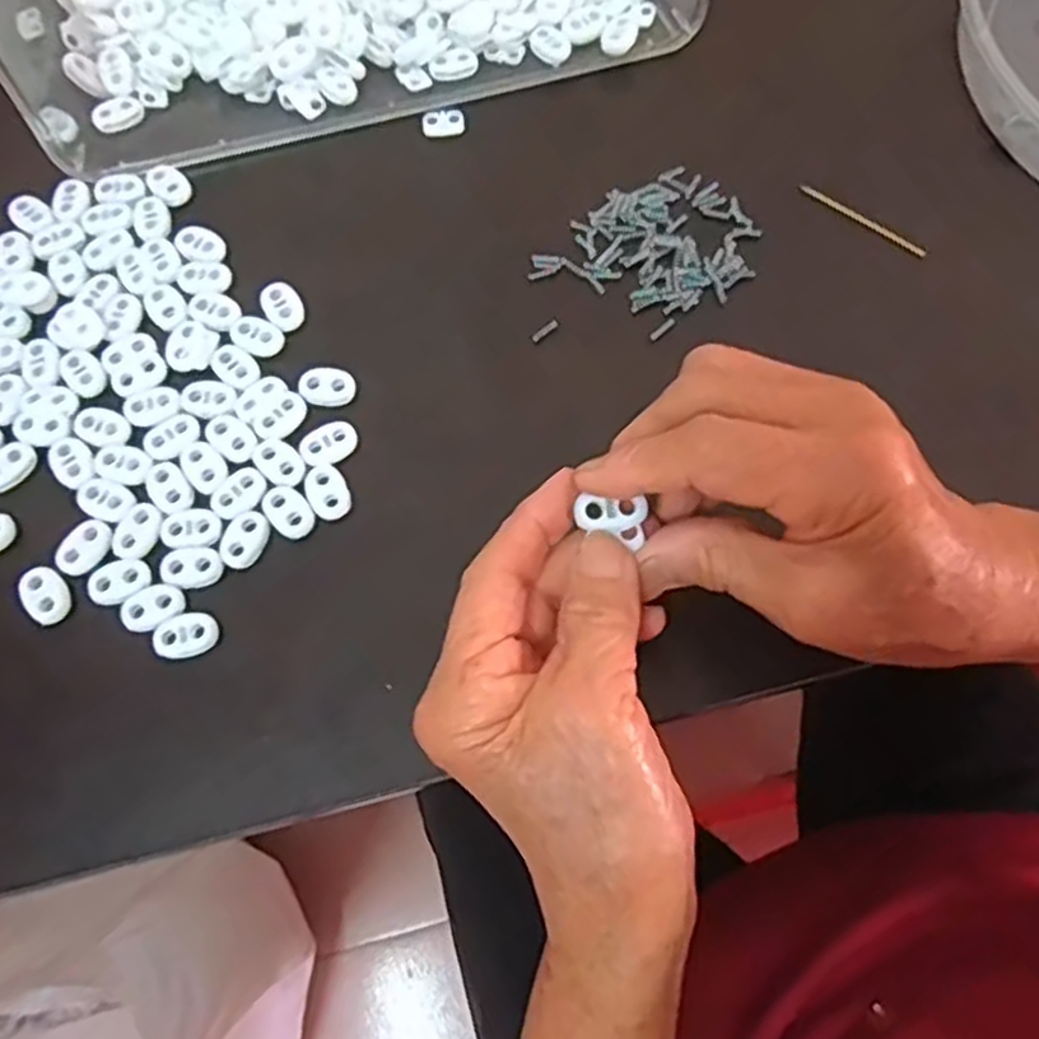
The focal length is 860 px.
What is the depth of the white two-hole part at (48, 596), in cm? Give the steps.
Edge pixels: (27, 571), (62, 621)
True size ~ 2.2 cm
Size in the image = sqrt((62 - 27)**2 + (621 - 571)**2) = 61 px
Distance = focal length * true size / size in the image = 860 * 2.2 / 61 = 31.0 cm
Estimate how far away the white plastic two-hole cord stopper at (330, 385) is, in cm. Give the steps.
Edge pixels: (297, 387), (356, 387)
True size ~ 2.4 cm
Size in the image = 356 - 297 = 59 px
Distance = focal length * true size / size in the image = 860 * 2.4 / 59 = 35.0 cm
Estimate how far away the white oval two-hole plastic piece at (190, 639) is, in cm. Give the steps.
Edge pixels: (152, 647), (219, 626)
True size ~ 2.5 cm
Size in the image = sqrt((219 - 152)**2 + (647 - 626)**2) = 70 px
Distance = focal length * true size / size in the image = 860 * 2.5 / 70 = 30.7 cm
